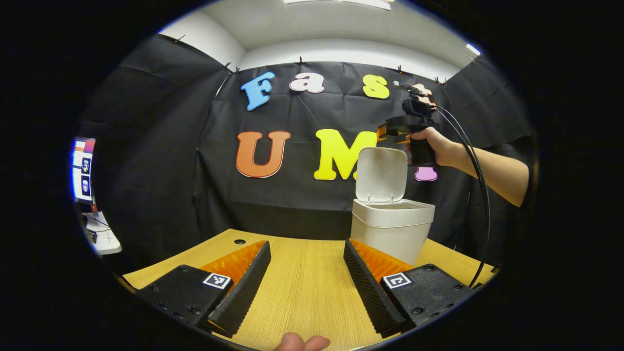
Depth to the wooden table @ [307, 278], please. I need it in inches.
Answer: Approx. 14.4 inches.
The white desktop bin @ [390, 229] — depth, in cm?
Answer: Approx. 27.3 centimetres.
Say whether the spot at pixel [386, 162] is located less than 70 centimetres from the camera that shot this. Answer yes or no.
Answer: Yes.
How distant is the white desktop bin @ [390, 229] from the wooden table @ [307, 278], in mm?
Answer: Approx. 286 millimetres.
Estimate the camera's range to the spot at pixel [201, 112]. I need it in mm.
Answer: Approx. 678 millimetres.
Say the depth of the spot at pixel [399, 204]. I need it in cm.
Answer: Approx. 44.3 centimetres.
